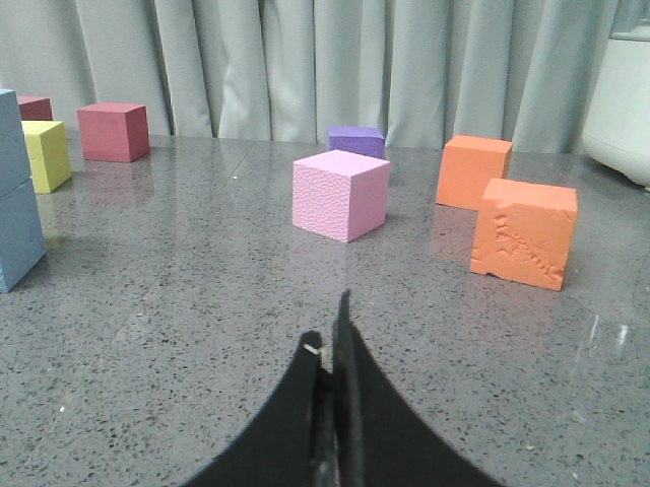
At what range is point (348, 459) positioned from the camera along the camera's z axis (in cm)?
7.2

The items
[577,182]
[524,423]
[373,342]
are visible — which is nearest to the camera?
[524,423]

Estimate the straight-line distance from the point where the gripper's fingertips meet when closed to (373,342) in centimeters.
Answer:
17.7

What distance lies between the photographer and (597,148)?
0.62 meters

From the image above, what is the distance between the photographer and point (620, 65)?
579 mm

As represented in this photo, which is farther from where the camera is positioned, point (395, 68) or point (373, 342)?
point (395, 68)

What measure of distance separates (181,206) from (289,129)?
0.32m

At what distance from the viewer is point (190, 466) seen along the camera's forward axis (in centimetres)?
20.5

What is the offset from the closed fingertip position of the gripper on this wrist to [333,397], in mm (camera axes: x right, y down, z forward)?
(-1, 0, -21)

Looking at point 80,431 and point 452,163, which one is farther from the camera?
point 452,163

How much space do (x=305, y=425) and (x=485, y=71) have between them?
2.356ft

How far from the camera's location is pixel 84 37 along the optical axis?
70.5 cm

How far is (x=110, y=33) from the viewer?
27.64 inches

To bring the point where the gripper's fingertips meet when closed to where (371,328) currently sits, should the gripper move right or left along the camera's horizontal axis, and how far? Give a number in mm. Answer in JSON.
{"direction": "right", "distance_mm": 27}

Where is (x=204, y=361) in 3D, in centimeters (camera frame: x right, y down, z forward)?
(-6.2, 6.9, 26.7)

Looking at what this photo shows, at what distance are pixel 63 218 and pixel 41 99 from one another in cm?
29.0

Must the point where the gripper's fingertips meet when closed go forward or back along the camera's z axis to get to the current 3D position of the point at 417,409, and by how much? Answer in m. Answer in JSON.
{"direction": "forward", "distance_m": 0.124}

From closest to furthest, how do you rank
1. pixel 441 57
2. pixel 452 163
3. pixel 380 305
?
1. pixel 380 305
2. pixel 452 163
3. pixel 441 57

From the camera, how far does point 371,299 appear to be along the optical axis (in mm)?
333

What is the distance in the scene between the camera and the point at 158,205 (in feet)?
1.58

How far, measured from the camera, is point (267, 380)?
0.836 ft

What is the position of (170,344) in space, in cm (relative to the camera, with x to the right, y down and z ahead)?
(-8.5, 6.3, 28.0)

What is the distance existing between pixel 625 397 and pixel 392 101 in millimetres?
556

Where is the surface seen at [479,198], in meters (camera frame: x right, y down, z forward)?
(0.157, -0.033, 0.499)

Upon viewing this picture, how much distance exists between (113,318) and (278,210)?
21.3 cm

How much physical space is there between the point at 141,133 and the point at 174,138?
0.11 meters

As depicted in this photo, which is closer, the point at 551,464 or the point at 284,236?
the point at 551,464
